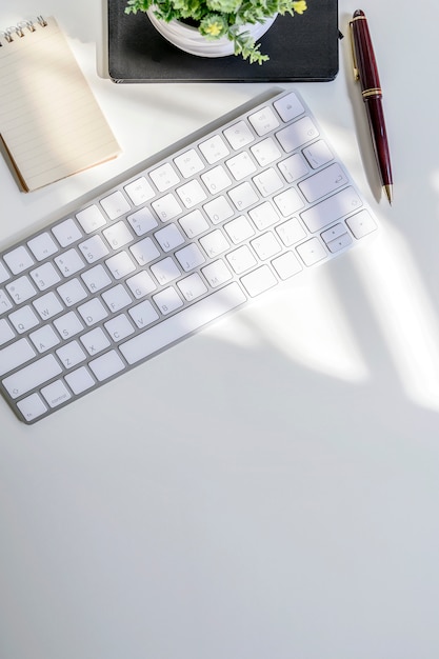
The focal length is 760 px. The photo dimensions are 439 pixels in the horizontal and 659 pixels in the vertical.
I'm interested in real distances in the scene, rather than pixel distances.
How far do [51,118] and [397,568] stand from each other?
0.57 metres

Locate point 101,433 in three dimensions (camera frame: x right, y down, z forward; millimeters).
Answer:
(-121, 107, 777)

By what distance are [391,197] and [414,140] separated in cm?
6

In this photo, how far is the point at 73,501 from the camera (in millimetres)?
783

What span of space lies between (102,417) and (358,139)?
0.38 meters

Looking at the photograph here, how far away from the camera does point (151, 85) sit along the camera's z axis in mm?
746

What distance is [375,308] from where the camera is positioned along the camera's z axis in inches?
30.1

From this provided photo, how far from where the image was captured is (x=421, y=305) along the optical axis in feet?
2.51

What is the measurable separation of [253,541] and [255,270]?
0.28m

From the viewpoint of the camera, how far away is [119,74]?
0.73 m

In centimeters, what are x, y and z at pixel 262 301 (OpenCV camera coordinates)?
(4, -3, 76)

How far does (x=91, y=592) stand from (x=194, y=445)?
190 millimetres

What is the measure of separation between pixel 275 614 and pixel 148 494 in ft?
0.60

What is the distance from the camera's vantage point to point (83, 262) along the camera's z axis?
2.46ft

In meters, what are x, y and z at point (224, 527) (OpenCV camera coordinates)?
(0.01, 0.21, 0.78)

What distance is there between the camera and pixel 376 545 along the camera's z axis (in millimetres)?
783

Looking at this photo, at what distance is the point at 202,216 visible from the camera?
740mm

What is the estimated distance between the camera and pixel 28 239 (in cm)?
75
